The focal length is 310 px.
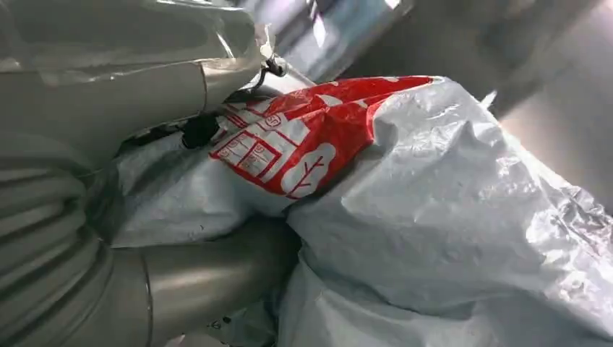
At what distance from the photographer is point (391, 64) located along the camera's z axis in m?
0.346

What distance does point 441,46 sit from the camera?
0.336m

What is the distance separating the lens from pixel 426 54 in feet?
1.111
